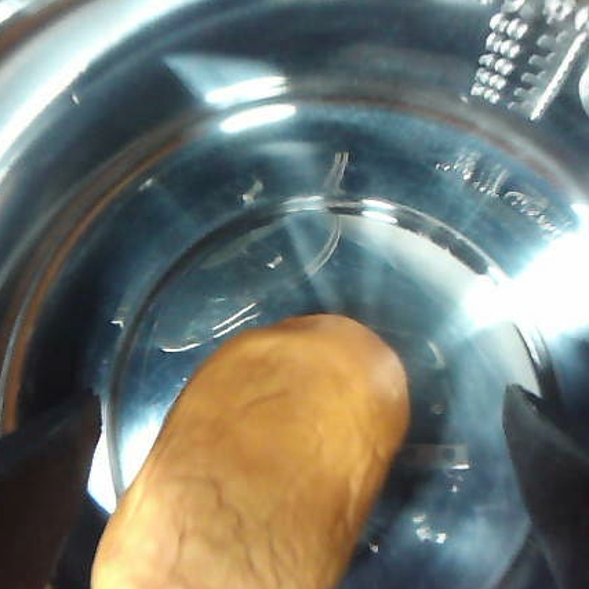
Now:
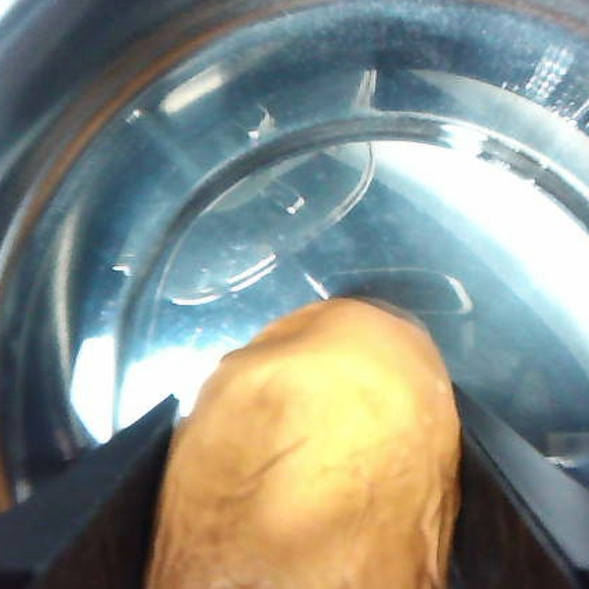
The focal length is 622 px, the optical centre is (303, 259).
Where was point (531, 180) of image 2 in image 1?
[447, 249]
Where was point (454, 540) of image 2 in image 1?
on the gripper
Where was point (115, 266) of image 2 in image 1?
[112, 320]
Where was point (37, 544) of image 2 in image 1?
on the gripper
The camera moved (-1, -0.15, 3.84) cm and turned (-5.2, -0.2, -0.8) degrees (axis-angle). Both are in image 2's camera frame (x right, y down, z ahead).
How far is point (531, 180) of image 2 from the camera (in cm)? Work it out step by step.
Match in image 1: (447, 249)
Lens distortion: small
Corrected for the turn = (447, 249) rotated by (5.2, 0.2, 0.8) degrees = (451, 194)
Disparity in x = 451 - 531 = -80 px
Pixels from centre = 451 - 303 = 148 px
Depth = (focal length * move right - pixels from centre * move ahead) / disparity = (622 * (-1) - 148 * 3.84) / (-80) = (-622 - 568.32) / (-80) = -1190.32 / (-80) = 14.9 cm
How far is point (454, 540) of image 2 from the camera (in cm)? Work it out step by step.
Match in image 1: it moves with the camera, so can't triangulate
Estimated depth ≈ 7.4 cm
